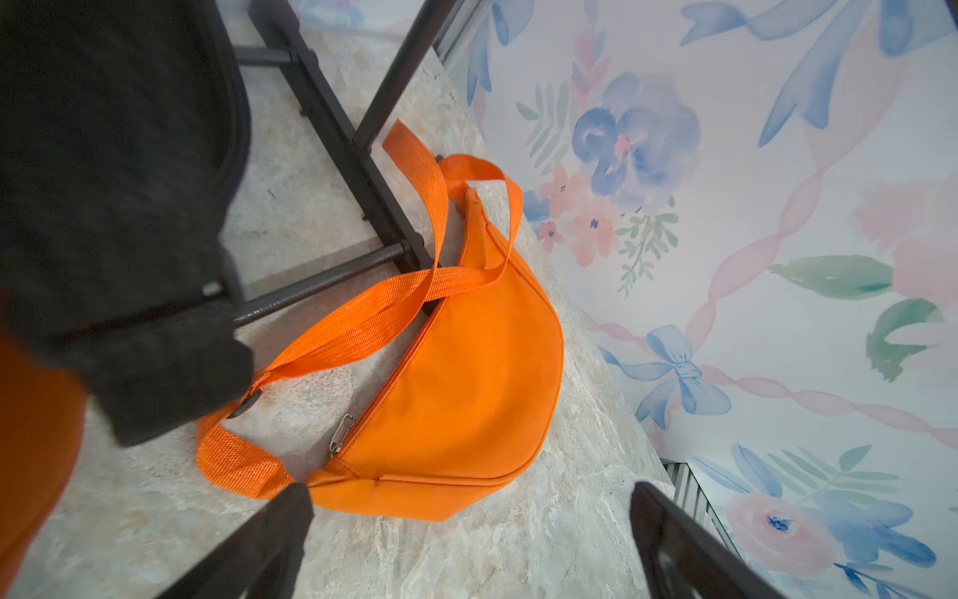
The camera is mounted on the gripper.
> How much further along its pointing direction must the tool tip go to reach the level of the bag seen at (455, 373) in cm?
17.0 centimetres
> Which way is the bag seen at (455, 373) from the fingertips, left or right, and how far in cm?
1.4 centimetres left
